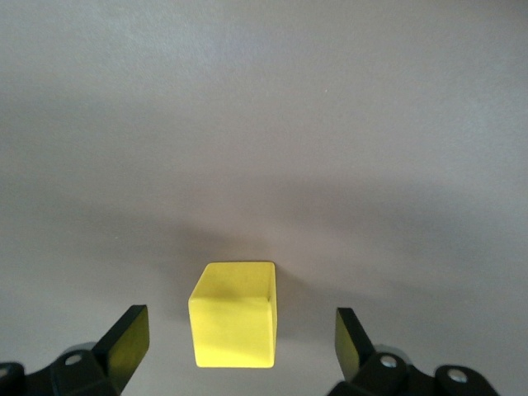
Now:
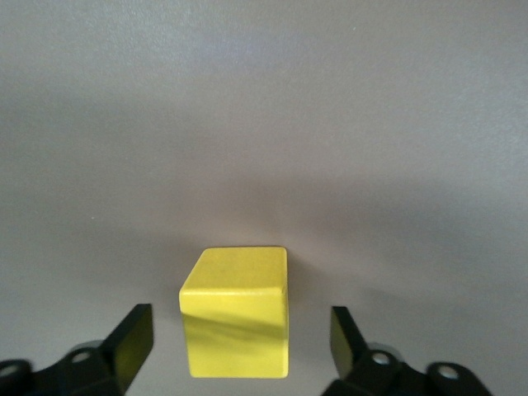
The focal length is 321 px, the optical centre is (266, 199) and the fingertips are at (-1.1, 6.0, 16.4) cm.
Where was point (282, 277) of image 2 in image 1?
[269, 288]
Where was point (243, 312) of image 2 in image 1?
[238, 316]
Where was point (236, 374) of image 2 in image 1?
[233, 364]
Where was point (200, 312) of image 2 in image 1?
[204, 316]
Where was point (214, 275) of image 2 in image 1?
[216, 286]
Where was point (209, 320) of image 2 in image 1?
[212, 322]
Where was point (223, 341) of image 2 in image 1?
[223, 339]
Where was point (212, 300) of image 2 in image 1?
[214, 307]
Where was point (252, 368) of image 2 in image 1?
[246, 359]
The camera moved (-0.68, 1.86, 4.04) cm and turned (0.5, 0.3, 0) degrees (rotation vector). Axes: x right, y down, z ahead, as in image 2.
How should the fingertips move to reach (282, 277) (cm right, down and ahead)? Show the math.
Same point in image 1: (269, 288)
Lens distortion: small
Corrected for the turn = (269, 288) rotated by (-0.5, -0.3, 0) degrees = (267, 291)
Disparity in x = 267 - 282 = -15 px
Pixels from centre = 267 - 266 = 1 px
Depth = (focal length * move right - pixels from centre * move ahead) / disparity = (321 * (-0.68) - 1 * 4.04) / (-15) = (-218.28 - 4.04) / (-15) = -222.32 / (-15) = 14.8 cm
Right of the camera = (x - centre x) * depth / focal length = (282 - 266) * 14.8 / 321 = 0.7 cm
Down from the camera = (y - centre y) * depth / focal length = (277 - 199) * 14.8 / 321 = 3.6 cm
Offset = (right, down, depth) - fingertips = (0.7, 3.6, 14.8) - (-1.1, 6.0, 16.4) = (1.8, -2.4, -1.6) cm
Between the fingers? no
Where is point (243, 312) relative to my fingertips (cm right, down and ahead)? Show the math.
Same point in image 1: (238, 316)
Lens distortion: small
Corrected for the turn = (238, 316) rotated by (-0.5, -0.3, 0) degrees = (236, 319)
Disparity in x = 236 - 243 = -7 px, too small to triangulate
Depth by eye: about 14.4 cm
Right of the camera = (x - centre x) * depth / focal length = (243 - 266) * 14.4 / 321 = -1.0 cm
Down from the camera = (y - centre y) * depth / focal length = (312 - 199) * 14.4 / 321 = 5.1 cm
Offset = (right, down, depth) - fingertips = (-1.0, 5.1, 14.4) - (-1.1, 6.0, 16.4) = (0.1, -0.9, -2.0) cm
Between the fingers? maybe
